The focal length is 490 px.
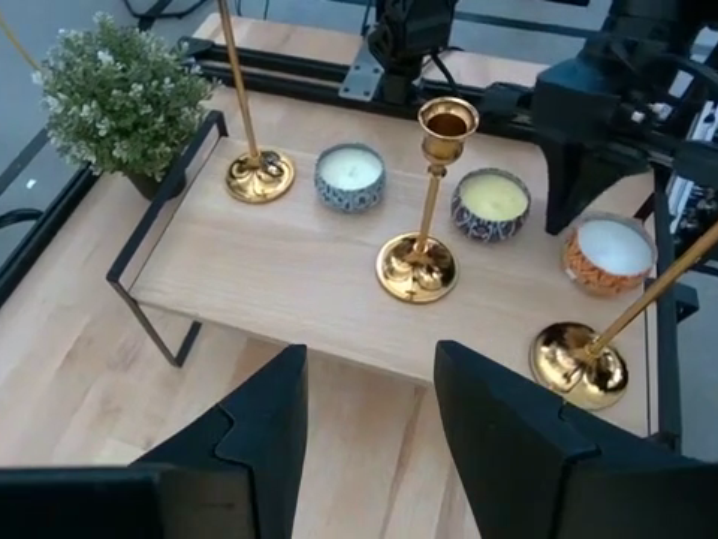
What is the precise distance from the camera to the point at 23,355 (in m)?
0.515

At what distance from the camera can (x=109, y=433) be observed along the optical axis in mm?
470

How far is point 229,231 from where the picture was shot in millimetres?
429

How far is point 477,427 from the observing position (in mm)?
84

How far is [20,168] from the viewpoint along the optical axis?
6.186ft

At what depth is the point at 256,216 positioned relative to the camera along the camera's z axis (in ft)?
1.436

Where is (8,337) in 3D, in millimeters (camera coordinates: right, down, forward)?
(-405, 79, 526)

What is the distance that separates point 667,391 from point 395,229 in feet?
0.759

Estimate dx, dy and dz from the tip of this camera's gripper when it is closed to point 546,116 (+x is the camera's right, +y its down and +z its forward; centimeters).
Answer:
(12.0, -12.0, 21.4)

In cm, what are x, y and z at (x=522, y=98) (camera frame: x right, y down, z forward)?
(12.4, -13.0, 37.8)

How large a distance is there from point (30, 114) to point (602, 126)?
2.505m

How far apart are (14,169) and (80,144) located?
5.945ft

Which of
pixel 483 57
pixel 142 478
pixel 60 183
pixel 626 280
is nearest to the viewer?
pixel 142 478

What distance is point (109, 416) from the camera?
480 millimetres

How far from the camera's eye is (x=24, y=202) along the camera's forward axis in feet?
5.850

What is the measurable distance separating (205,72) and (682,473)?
0.828 metres

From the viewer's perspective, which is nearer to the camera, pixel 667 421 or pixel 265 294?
pixel 667 421

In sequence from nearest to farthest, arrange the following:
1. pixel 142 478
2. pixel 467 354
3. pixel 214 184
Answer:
pixel 142 478, pixel 467 354, pixel 214 184

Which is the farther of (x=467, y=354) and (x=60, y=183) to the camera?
(x=60, y=183)

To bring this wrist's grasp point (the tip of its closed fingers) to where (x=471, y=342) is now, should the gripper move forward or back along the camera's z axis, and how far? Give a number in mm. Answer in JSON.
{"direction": "forward", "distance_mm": 262}

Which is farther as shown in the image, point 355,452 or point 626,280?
point 355,452

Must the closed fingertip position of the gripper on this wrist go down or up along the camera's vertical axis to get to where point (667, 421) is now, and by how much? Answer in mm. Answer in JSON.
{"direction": "down", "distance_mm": 79}

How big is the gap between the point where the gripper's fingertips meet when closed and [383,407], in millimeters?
399

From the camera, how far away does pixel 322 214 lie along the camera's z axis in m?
0.441

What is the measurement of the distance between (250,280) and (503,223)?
0.210 m

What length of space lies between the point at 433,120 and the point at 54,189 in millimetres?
1994

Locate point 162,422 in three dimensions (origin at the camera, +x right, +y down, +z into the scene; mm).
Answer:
(-200, 156, 476)
